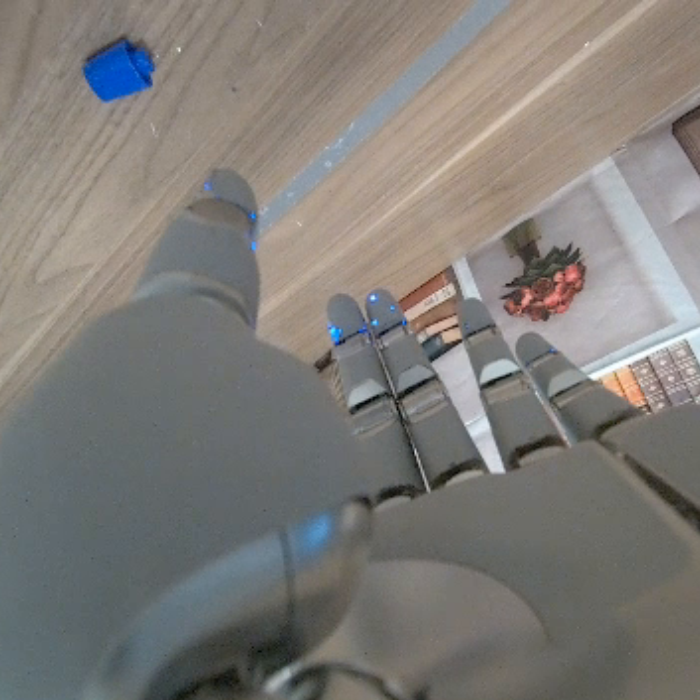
Q: how long is the thing, the blue cap at (121, 66)
Roughly is fine.
A: 3 cm
